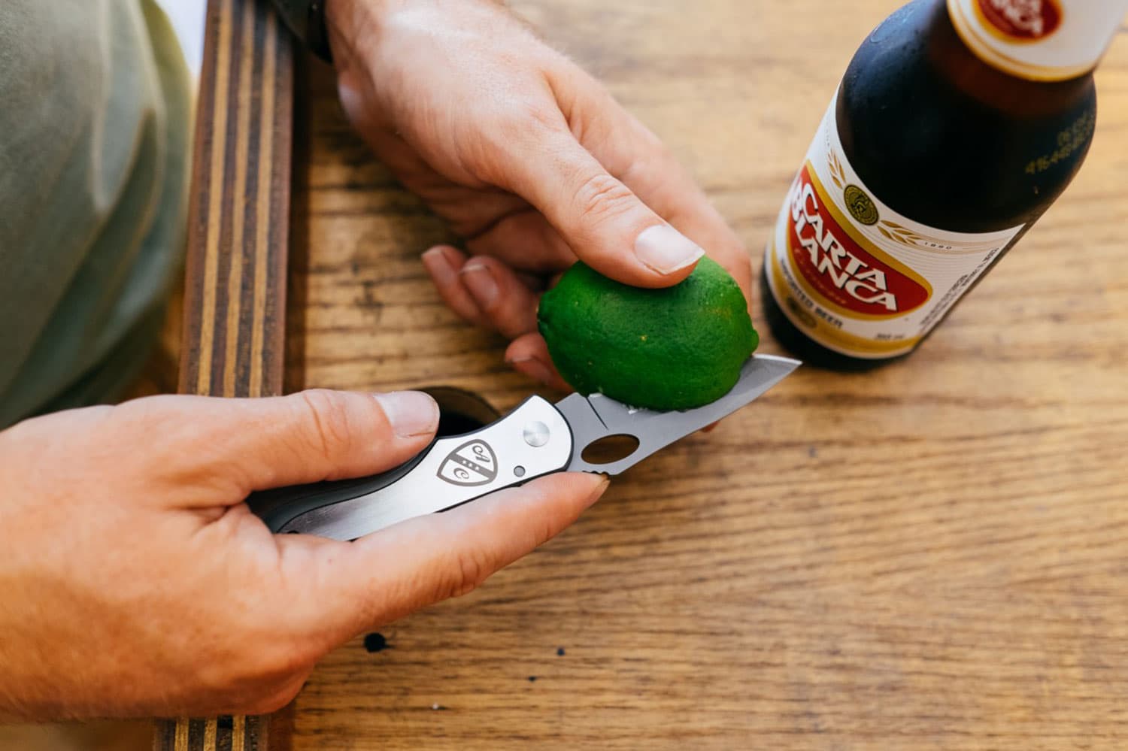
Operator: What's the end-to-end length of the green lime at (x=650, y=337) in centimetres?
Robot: 5.8 cm.
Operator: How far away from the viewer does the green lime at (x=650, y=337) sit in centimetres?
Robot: 28.1 cm.
